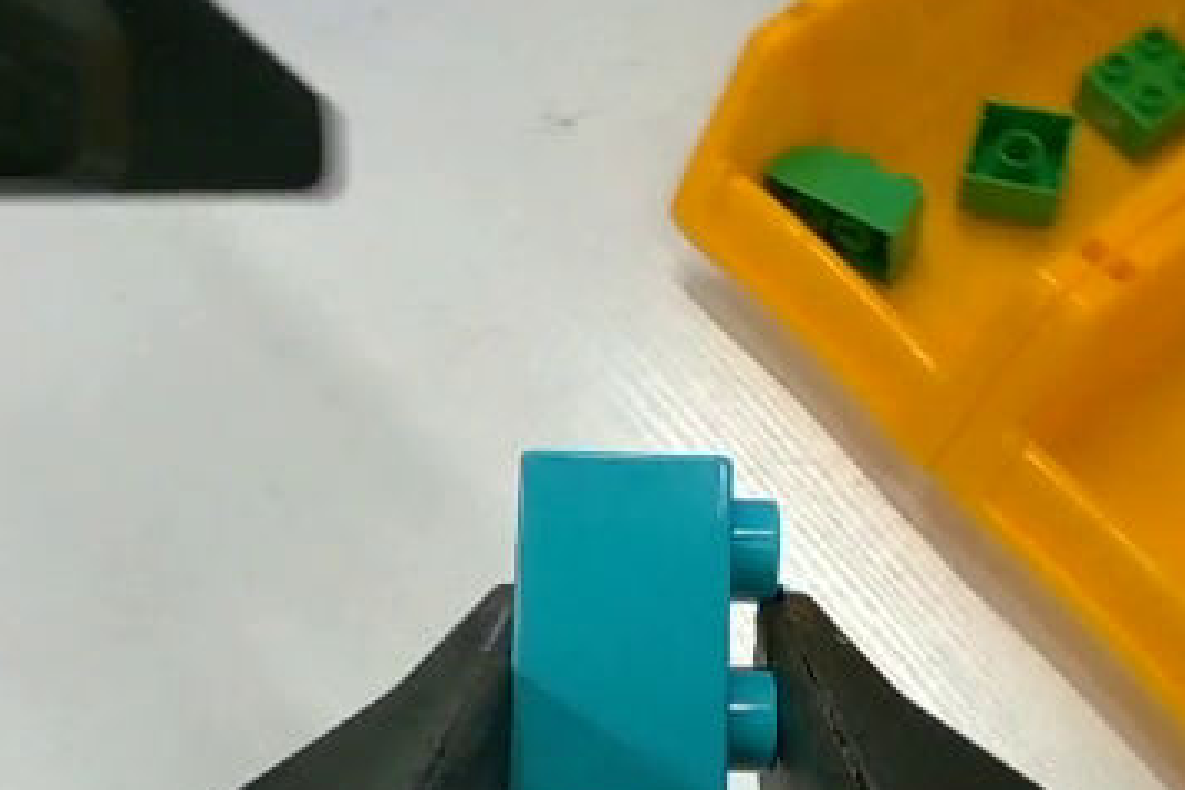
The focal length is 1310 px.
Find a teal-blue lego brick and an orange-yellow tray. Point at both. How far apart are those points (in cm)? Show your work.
Teal-blue lego brick: at (615, 605), depth ≈ 11.6 cm
Orange-yellow tray: at (924, 390), depth ≈ 36.0 cm
Difference across the image ≈ 8.4 cm
Depth difference = 36.0 − 11.6 = 24.4 cm
Total distance = √(difference across the image² + depth difference²) = √(8.4² + 24.4²) = 25.8 cm
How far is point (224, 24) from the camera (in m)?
0.17
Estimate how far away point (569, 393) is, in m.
0.42
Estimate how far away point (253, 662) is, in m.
0.39
